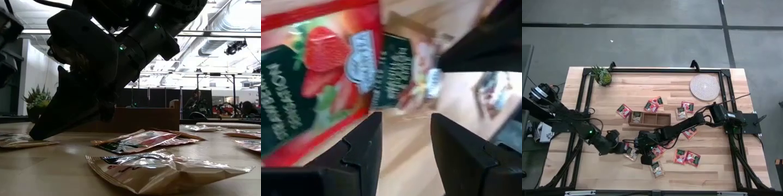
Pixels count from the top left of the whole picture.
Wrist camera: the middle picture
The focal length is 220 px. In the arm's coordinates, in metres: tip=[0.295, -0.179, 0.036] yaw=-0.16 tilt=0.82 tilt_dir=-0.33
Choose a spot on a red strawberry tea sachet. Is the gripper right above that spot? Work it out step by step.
Red strawberry tea sachet: pixel (295, 78)
Spot straight below the gripper: (369, 102)
Gap right in the picture ≈ -0.038 m
Gap up in the picture ≈ 0.027 m
Picture right, in the arm's axes = (cos(yaw), sin(yaw)) = (cos(-0.16), sin(-0.16)) = (0.987, -0.159)
Picture up, in the arm's axes = (-sin(yaw), cos(yaw)) = (0.159, 0.987)
Move = gap right × picture right + gap up × picture up = -0.038 × (0.987, -0.159) + 0.027 × (0.159, 0.987) = (-0.033, 0.033) m
New position = tip + move = (0.295, -0.179) + (-0.033, 0.033) = (0.262, -0.146) m
Length of the move = √((-0.033)² + 0.033²) = 0.047 m
Lined up (within 0.02 m)? 0.047 ≥ 0.02, so no
